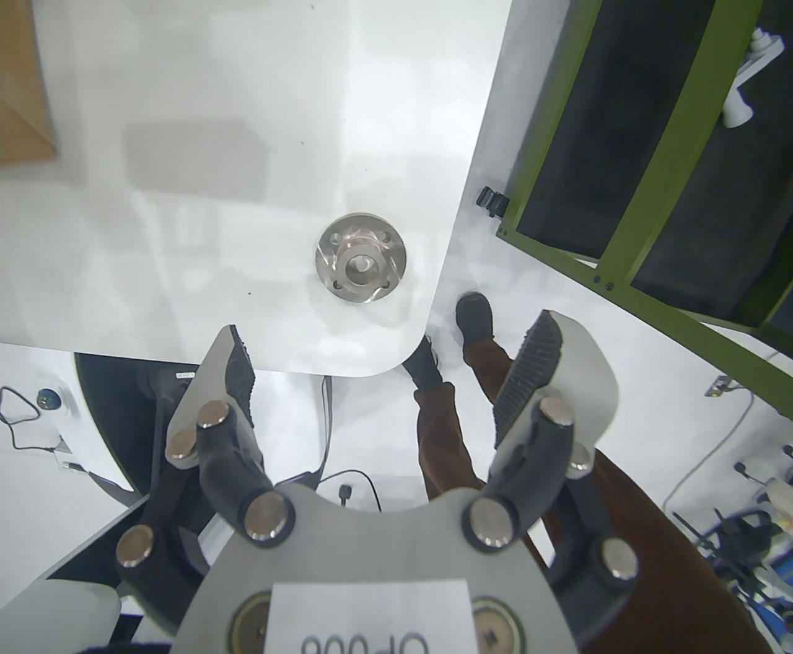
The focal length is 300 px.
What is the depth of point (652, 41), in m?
0.526
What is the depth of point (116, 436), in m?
0.601
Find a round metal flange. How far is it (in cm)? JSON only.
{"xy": [362, 257], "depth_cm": 18.6}
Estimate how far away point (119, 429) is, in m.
0.606
